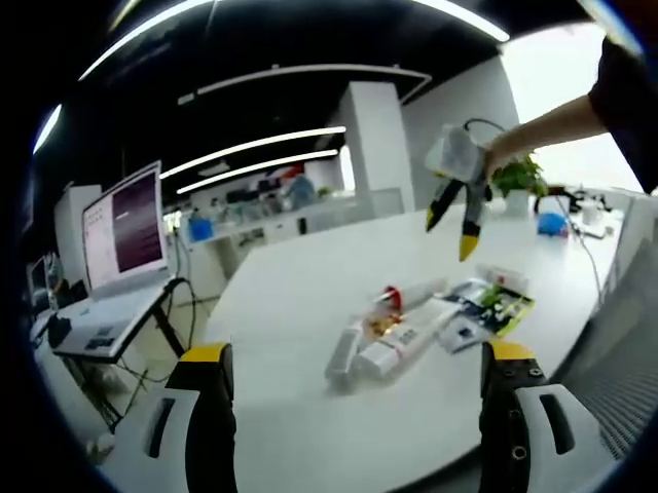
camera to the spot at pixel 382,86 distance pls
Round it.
about 92 inches
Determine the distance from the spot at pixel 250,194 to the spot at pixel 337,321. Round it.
about 212 inches
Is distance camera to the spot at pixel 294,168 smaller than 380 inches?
yep
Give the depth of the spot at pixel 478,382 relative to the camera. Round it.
about 7 inches
